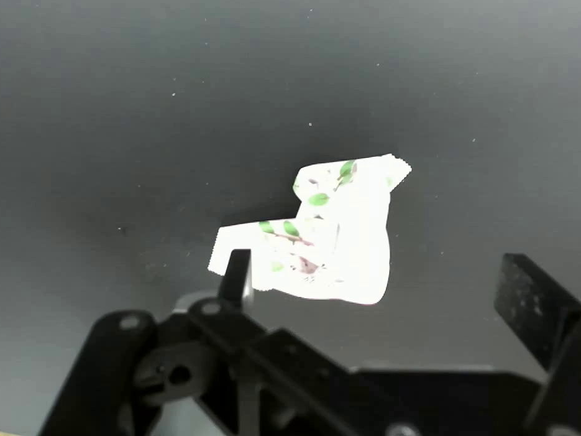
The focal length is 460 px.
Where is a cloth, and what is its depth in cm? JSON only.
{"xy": [348, 250], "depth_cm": 34.8}
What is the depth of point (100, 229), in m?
0.459
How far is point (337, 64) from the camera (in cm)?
38.2
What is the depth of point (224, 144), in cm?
41.6
